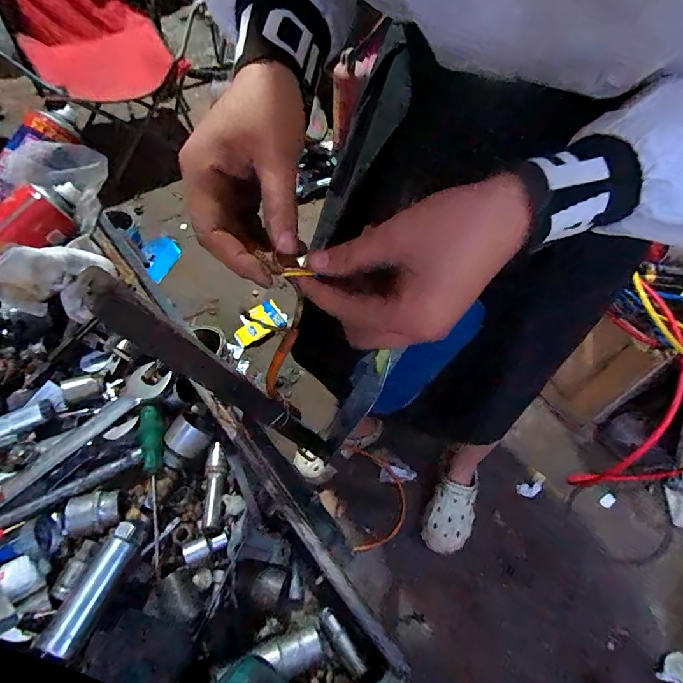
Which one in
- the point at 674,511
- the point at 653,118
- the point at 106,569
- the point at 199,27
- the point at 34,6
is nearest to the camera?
the point at 653,118

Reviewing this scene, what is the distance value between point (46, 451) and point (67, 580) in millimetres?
116

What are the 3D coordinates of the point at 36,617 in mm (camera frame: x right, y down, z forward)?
(-233, 211, 317)

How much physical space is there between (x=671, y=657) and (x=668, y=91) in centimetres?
115.1

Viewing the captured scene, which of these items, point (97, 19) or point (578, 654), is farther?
point (97, 19)

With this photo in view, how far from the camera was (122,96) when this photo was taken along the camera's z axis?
5.928 feet

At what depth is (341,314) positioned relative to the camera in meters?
0.246

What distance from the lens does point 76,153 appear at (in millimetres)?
505

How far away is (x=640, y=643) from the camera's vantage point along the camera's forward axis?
2.945 feet

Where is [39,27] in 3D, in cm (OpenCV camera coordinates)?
(-114.5, -118.9, 156.7)

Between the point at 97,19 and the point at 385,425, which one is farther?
the point at 97,19

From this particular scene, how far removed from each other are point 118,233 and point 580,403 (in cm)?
105.7

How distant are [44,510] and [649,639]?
1.182 metres

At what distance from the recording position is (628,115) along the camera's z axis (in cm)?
21.7

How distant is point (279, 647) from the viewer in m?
0.309

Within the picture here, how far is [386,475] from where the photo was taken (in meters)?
1.073

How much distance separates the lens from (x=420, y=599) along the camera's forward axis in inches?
37.91

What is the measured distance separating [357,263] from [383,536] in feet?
3.126

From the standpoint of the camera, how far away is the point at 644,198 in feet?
0.695

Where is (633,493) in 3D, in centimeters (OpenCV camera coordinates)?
(76.2, 39.6, 107.9)

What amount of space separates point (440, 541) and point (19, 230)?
3.136 feet

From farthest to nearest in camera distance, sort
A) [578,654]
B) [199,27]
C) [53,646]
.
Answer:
[199,27] > [578,654] > [53,646]

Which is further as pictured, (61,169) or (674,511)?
(674,511)
